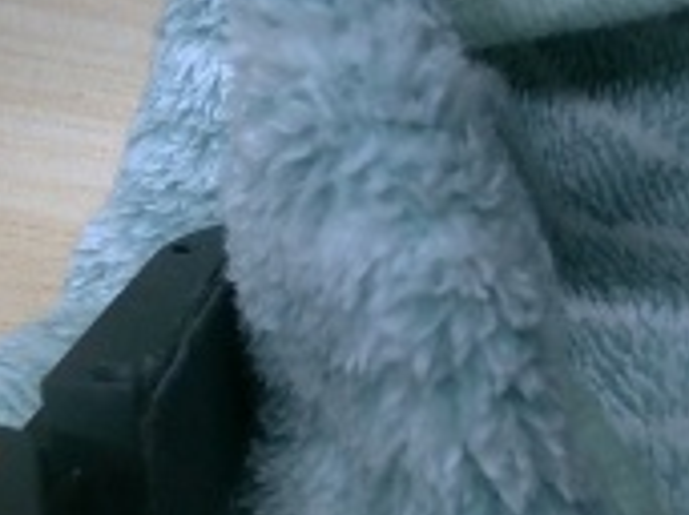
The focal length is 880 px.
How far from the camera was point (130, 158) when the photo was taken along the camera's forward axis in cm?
10.9

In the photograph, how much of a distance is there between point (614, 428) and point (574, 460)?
13mm

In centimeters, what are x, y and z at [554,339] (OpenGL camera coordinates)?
(1.7, -0.7, -7.0)

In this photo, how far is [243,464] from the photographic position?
84 mm

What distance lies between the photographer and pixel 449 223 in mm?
68

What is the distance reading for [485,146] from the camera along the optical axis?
7.1cm

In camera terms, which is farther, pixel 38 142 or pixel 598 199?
pixel 38 142

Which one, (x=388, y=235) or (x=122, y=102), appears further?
(x=122, y=102)

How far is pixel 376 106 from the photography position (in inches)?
2.74

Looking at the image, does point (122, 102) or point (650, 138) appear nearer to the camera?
point (650, 138)

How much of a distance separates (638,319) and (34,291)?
92mm

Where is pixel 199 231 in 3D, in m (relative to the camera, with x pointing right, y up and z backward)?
(-0.015, 0.003, -0.094)

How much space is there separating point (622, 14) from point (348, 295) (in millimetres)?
39

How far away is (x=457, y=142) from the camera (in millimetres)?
70

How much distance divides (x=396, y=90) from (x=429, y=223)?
0.011 m

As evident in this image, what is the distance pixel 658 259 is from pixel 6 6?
131mm

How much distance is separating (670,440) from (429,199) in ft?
0.110

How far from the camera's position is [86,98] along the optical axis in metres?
0.152

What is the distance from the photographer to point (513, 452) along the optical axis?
65mm

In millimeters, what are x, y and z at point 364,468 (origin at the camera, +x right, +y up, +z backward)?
(2, -17, -71)

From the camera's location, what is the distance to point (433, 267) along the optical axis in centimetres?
6.7
